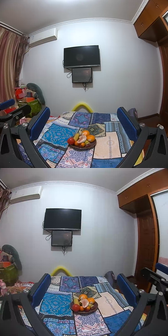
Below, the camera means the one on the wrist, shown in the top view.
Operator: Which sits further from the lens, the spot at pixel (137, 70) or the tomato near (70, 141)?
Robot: The spot at pixel (137, 70) is more distant.
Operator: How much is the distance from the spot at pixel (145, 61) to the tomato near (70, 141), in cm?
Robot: Approximately 200 cm.
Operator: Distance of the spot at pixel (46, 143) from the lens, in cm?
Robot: Its depth is about 40 cm.
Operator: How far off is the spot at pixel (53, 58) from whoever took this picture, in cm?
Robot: 165 cm or so.
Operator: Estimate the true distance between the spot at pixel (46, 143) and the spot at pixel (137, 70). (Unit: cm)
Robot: Roughly 188 cm.
